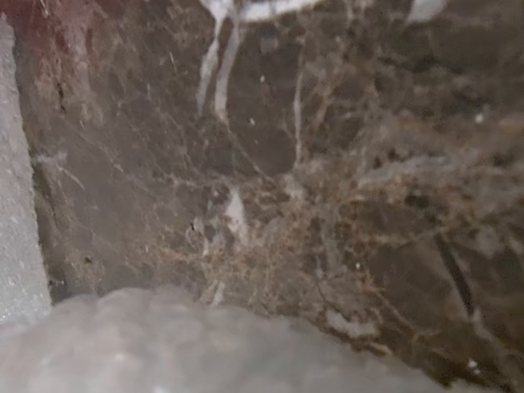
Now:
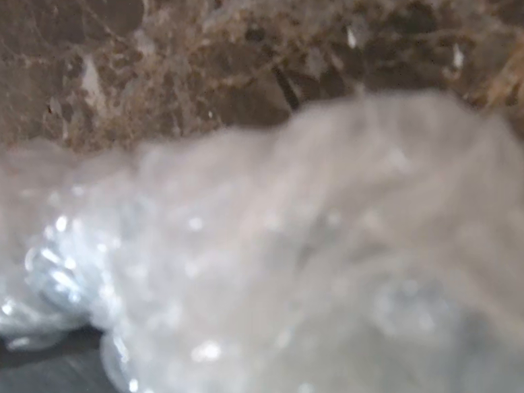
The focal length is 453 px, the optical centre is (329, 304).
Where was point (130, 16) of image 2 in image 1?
[280, 160]
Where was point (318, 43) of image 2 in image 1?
[494, 222]
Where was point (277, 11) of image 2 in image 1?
[445, 182]
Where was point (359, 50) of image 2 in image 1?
out of view
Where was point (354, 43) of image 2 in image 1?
out of view
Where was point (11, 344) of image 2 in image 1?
moved
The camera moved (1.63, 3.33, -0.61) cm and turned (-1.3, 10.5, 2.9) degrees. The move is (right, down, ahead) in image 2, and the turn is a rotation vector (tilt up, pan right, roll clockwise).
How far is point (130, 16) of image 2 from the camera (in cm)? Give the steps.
Match in image 1: (280, 160)
Lens distortion: small, but non-square pixels can throw off triangulation
Depth by eye ≈ 11.6 cm
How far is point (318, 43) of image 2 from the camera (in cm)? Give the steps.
Match in image 1: (494, 222)
Lens distortion: small, but non-square pixels can throw off triangulation
Depth by eye ≈ 9.4 cm
